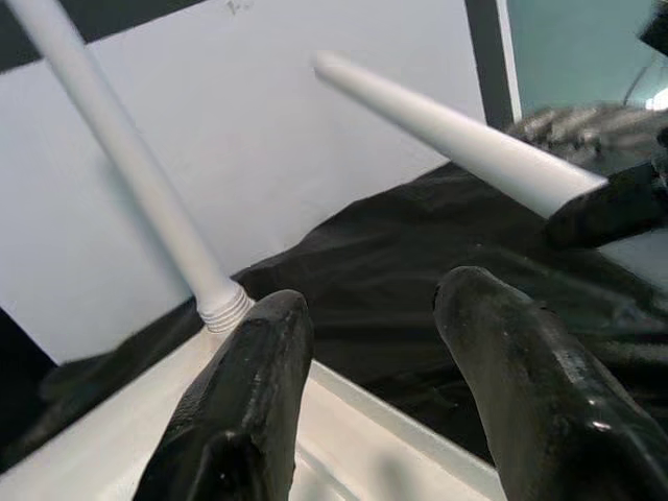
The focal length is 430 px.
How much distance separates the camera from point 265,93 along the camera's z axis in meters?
0.539

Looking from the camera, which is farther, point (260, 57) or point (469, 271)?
point (260, 57)

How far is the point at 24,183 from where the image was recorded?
42.1 cm

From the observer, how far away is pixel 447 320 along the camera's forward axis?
0.098 meters

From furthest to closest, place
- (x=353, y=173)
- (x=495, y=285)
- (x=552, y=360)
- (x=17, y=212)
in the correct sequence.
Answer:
(x=353, y=173)
(x=17, y=212)
(x=495, y=285)
(x=552, y=360)

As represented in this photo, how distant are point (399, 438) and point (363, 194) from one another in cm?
43.5

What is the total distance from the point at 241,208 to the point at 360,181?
189mm

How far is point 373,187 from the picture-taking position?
65.5cm

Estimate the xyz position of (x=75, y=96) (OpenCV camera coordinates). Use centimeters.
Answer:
(-18.9, -11.0, 30.4)

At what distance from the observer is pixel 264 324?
75 mm

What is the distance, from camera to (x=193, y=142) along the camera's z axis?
0.501 meters

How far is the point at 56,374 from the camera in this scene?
0.460m

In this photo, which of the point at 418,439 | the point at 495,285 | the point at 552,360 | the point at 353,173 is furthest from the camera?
the point at 353,173

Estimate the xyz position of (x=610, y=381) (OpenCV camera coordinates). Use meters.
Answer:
(0.039, 0.019, 0.061)

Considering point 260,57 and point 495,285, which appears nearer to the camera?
point 495,285

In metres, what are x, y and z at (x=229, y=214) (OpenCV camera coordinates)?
(-0.139, -0.044, 0.540)

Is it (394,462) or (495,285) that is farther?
(394,462)

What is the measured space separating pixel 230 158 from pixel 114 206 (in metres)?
0.144

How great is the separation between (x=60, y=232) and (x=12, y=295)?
0.261 ft

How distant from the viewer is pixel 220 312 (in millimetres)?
352

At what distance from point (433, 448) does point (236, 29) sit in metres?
0.491

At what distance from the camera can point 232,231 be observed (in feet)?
1.793

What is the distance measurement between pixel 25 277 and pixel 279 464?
489 millimetres
